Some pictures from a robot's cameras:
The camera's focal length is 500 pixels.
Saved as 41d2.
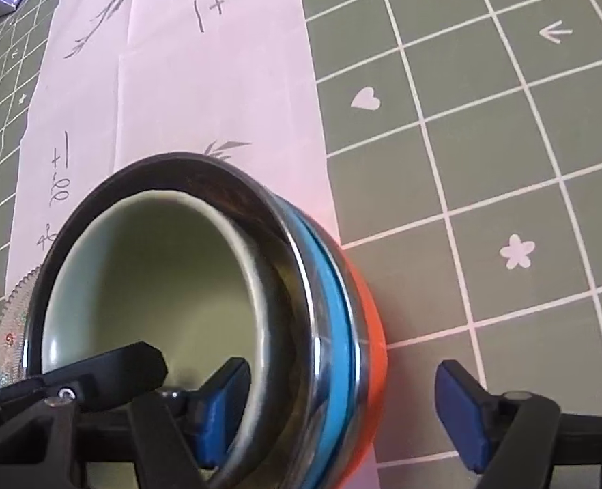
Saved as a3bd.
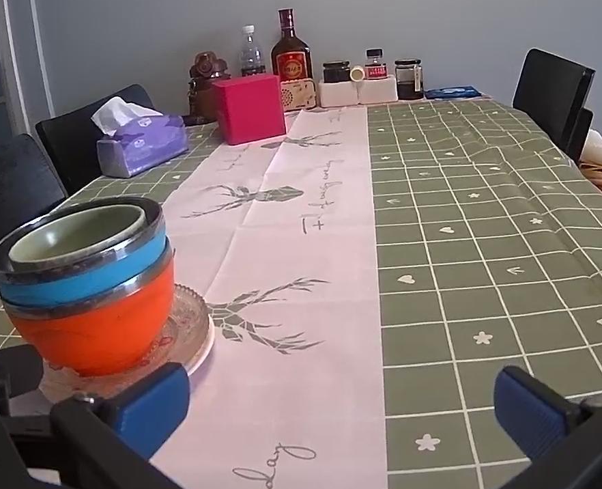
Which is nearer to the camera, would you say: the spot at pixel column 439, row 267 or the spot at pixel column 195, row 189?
spot at pixel column 439, row 267

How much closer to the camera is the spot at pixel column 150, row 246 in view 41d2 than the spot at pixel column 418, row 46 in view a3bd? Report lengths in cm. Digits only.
109.7

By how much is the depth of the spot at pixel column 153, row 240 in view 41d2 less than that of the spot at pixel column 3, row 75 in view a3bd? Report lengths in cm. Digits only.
125.1

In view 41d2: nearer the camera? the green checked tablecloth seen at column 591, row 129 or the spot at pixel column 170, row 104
green checked tablecloth seen at column 591, row 129

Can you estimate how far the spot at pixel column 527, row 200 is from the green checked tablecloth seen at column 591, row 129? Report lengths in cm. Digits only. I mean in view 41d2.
4.3

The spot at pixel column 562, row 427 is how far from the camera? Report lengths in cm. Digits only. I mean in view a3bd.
8.5

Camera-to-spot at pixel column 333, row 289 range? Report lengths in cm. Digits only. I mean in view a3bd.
45.2

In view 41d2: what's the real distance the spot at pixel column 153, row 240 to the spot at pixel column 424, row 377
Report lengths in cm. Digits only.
11.9

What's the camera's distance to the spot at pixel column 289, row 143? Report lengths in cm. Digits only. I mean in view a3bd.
95.6

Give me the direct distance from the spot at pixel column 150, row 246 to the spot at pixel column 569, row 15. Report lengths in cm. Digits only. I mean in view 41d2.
21.2

